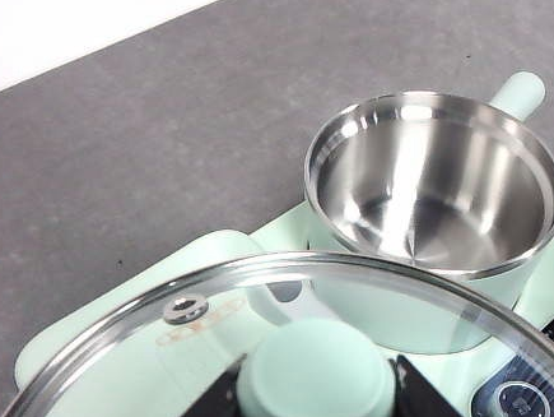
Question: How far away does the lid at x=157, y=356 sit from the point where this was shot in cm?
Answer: 16.5 centimeters

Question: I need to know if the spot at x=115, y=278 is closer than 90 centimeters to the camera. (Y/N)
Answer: Y

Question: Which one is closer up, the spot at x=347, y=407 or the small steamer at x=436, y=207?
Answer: The spot at x=347, y=407

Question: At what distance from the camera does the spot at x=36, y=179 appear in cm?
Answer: 56.1 centimeters

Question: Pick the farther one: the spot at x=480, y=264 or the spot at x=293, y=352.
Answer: The spot at x=480, y=264

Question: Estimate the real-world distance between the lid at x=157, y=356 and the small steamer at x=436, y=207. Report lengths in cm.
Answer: 30.7 centimeters

